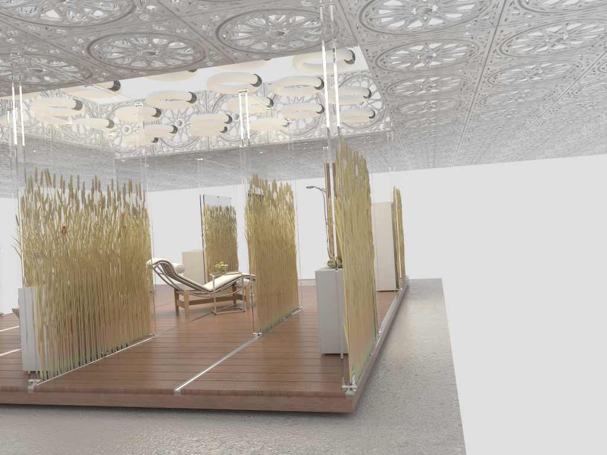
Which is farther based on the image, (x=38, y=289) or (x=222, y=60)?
(x=222, y=60)

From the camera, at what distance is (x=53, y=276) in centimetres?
433

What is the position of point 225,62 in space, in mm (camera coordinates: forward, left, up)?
(5207, 772, 1635)

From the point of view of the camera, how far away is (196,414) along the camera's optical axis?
12.2 feet

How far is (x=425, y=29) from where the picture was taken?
466 centimetres

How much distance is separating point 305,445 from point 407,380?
1.41 meters

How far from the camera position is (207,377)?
405 centimetres

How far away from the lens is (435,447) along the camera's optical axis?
9.60 ft

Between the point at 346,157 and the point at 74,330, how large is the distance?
280 centimetres

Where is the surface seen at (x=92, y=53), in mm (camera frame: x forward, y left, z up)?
(4731, 1902, 1571)

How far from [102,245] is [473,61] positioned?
4302 mm

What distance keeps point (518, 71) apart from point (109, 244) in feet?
16.3

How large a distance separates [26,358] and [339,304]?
2.89 meters

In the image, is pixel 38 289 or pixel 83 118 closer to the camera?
pixel 38 289

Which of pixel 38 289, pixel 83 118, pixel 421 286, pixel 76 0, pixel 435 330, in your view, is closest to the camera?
pixel 76 0

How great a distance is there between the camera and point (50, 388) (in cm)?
404

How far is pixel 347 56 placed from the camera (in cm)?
402

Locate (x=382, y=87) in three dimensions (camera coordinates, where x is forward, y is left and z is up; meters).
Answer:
(6.53, -0.98, 1.73)

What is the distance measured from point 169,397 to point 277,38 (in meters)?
3.11

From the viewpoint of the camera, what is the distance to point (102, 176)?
5.07 meters

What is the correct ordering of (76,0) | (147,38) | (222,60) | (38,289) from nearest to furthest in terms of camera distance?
1. (76,0)
2. (38,289)
3. (147,38)
4. (222,60)

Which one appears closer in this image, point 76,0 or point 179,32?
point 76,0

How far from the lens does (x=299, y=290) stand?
7118mm
